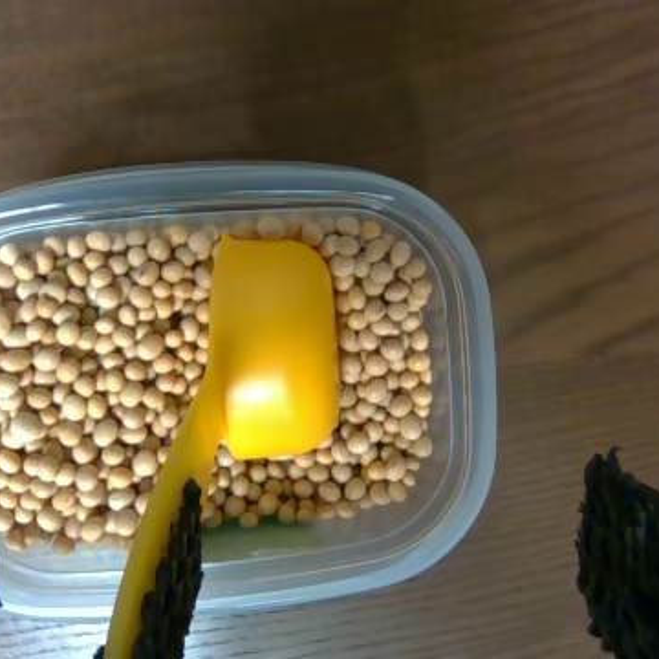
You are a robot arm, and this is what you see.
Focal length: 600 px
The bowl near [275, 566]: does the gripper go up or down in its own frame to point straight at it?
down
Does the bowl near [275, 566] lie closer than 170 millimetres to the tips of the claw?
yes
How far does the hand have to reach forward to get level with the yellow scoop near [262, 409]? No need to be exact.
6 centimetres
